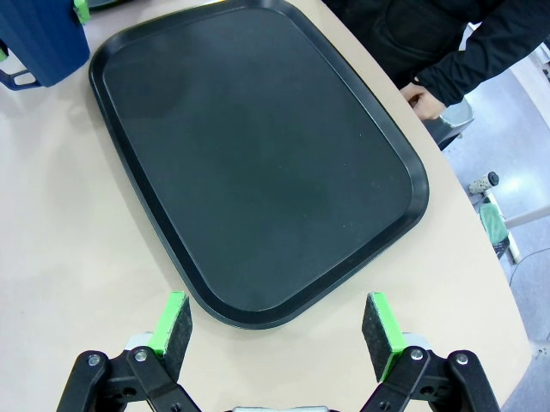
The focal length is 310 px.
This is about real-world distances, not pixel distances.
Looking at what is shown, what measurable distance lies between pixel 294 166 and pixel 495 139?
206.8 cm

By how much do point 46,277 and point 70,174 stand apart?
0.096m

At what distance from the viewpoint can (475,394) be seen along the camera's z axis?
64 millimetres

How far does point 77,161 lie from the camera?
24.3 cm

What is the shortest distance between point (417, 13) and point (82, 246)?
0.513 m

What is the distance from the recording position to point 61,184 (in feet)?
0.767

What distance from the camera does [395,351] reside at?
90 mm

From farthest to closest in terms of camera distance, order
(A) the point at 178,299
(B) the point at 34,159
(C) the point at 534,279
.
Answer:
(C) the point at 534,279 → (B) the point at 34,159 → (A) the point at 178,299

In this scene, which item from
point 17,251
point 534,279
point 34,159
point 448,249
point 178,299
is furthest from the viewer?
point 534,279

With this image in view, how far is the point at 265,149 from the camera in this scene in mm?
283

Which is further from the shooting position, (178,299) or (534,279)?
(534,279)

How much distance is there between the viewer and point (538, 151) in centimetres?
182.4

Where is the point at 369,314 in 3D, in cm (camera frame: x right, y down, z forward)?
(3.9, 4.3, 12.1)

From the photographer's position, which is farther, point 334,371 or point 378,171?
point 378,171

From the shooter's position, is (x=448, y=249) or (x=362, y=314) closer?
(x=362, y=314)

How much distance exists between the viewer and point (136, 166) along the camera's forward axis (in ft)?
0.816

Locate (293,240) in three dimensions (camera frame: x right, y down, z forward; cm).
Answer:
(1.5, 2.4, 26.5)

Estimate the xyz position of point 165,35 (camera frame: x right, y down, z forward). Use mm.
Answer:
(-126, -203, 297)

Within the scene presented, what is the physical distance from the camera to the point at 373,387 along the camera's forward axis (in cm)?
24.6

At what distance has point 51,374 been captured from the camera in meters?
0.187

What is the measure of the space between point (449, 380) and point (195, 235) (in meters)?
0.212

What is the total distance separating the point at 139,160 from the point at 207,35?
173mm

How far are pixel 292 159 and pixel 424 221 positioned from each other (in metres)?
0.160
